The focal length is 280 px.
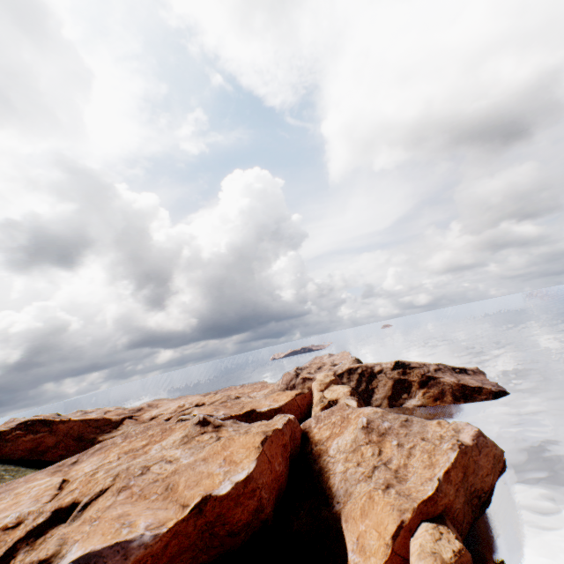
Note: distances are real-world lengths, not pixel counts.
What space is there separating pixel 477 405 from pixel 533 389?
13446 mm

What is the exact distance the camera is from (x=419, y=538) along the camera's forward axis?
2288 centimetres

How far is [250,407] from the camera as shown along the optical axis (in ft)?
188

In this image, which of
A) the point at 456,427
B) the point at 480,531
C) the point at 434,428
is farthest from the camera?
the point at 434,428

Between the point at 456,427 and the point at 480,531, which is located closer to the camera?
the point at 480,531

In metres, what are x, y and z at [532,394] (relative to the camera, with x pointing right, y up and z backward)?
(49.90, -22.36, -56.12)

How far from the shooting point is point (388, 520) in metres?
25.0

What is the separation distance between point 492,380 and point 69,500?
8365 centimetres

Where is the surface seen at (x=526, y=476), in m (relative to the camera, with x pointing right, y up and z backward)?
(29.48, -23.43, -34.00)

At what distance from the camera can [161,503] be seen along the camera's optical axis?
26266mm

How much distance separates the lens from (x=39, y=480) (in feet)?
121

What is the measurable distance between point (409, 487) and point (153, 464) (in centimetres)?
2825

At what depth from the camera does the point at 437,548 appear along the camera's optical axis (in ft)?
71.5

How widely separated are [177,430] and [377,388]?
46.8 m

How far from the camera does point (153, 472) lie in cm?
3150

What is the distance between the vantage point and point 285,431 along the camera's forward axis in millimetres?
39031

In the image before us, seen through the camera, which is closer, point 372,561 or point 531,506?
point 372,561

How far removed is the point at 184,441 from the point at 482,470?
39190mm

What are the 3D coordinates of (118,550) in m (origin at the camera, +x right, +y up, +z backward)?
(-11.56, -18.97, -19.94)

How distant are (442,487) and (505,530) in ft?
26.1

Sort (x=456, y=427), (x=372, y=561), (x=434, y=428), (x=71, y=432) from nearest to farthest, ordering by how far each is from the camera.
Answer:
(x=372, y=561), (x=456, y=427), (x=434, y=428), (x=71, y=432)

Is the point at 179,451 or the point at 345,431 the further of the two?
the point at 345,431

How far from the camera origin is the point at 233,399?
68.6 metres
